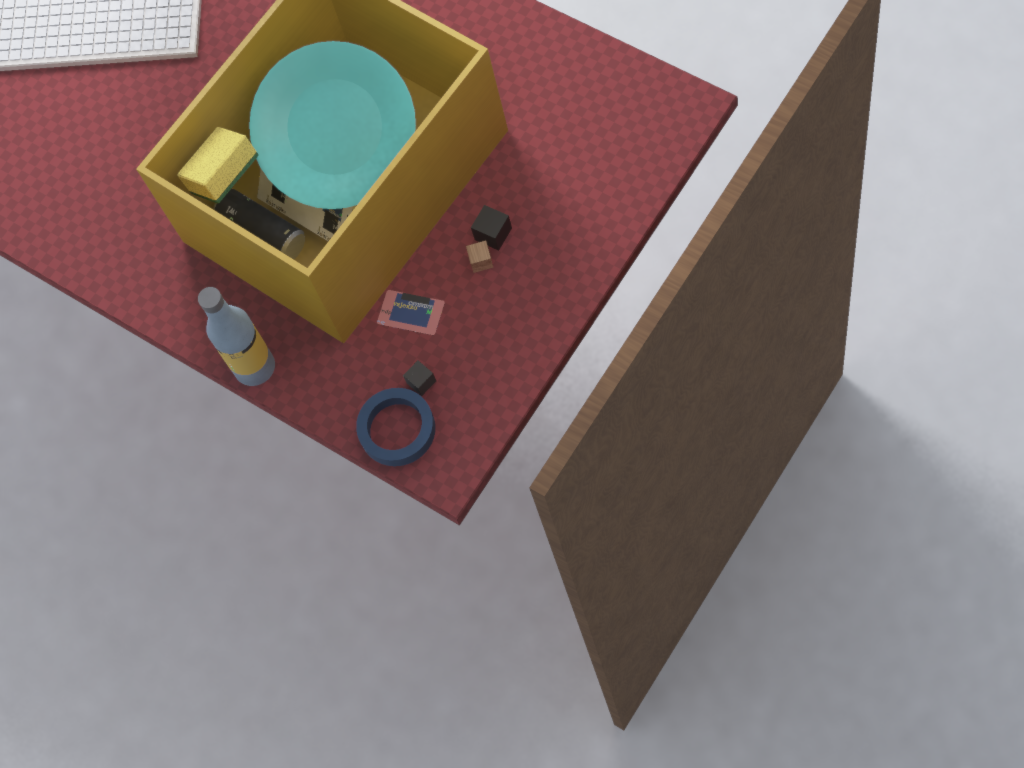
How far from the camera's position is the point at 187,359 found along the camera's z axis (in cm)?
263.1

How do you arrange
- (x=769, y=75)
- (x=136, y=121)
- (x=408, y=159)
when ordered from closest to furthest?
(x=408, y=159) → (x=136, y=121) → (x=769, y=75)

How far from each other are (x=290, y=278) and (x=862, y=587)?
128.0 centimetres

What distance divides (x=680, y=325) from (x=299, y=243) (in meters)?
0.69

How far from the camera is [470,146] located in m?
2.62

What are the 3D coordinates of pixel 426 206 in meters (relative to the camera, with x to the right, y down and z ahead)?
(-0.120, -0.248, 2.603)

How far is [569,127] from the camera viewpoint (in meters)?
2.69

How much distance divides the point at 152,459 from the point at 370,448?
3.588 feet

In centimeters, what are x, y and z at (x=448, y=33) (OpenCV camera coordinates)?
(-8.6, -47.5, 252.1)

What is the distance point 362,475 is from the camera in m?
3.43

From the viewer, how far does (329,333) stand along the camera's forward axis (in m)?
2.61

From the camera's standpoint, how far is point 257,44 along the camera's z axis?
2.58 meters

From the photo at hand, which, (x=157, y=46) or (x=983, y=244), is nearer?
(x=157, y=46)

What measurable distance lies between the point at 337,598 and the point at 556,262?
3.264 ft

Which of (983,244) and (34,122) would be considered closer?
(34,122)

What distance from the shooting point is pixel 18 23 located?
2866mm

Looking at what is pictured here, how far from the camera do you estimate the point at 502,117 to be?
2664mm
